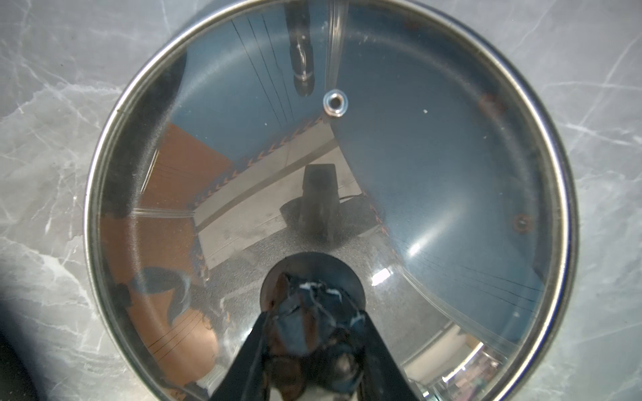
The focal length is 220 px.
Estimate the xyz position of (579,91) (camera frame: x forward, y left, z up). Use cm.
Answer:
(11.5, -13.7, 5.0)

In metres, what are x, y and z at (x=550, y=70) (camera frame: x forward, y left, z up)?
(0.115, -0.121, 0.060)

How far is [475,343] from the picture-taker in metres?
0.134

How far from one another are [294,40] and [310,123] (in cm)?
3.8

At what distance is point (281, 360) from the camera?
63 mm

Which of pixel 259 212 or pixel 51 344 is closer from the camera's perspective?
pixel 259 212

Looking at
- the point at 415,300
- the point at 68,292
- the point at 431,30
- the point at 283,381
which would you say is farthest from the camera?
the point at 68,292

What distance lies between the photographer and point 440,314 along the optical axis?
13.4 centimetres

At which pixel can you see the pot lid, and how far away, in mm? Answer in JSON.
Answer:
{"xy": [434, 174], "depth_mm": 121}

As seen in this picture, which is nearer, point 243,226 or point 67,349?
point 243,226

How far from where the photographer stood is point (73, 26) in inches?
4.95

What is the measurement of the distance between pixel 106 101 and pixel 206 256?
0.103 meters

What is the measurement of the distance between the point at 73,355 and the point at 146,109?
18.1 centimetres

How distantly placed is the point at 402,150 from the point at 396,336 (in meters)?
0.104

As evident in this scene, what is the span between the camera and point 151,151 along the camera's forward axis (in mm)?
126

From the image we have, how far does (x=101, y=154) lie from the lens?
126 mm

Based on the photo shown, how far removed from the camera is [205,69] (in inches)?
4.61

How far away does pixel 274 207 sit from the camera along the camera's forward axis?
12.9 cm
